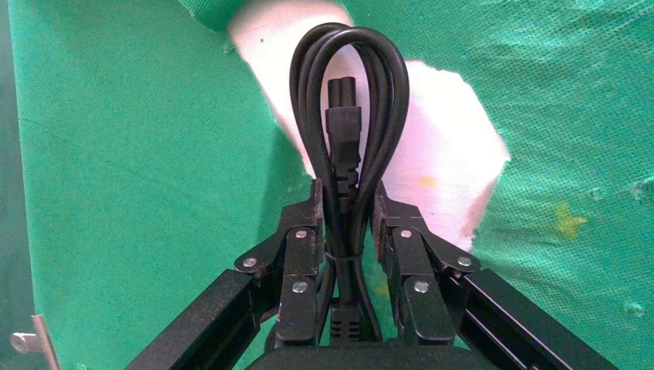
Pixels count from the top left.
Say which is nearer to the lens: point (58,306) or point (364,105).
Point (364,105).
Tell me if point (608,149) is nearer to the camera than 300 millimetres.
Yep.
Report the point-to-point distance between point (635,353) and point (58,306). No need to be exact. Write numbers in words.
Four hundred sixty-four millimetres.
